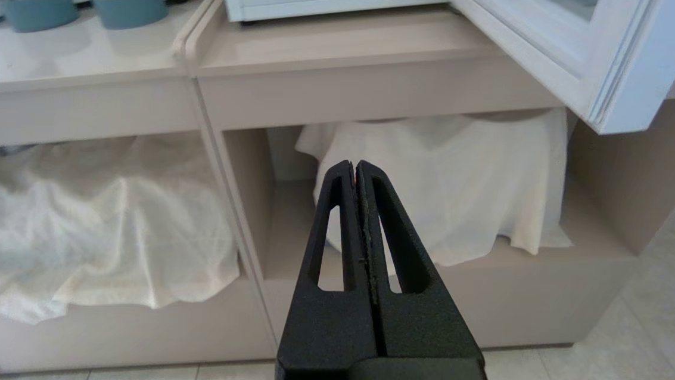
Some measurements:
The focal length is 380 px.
<question>Guess how far point x=226, y=39 is from the lens.
[A] 122 millimetres
[B] 266 millimetres
[C] 578 millimetres</question>
<answer>C</answer>
<question>Which has the larger depth value, point x=457, y=127 or point x=5, y=157?
[A] point x=5, y=157
[B] point x=457, y=127</question>
<answer>A</answer>
<question>How far is point x=215, y=344 to point x=457, y=127?
[A] 197 millimetres
[B] 811 millimetres
[C] 400 millimetres
[D] 97 millimetres</question>
<answer>B</answer>
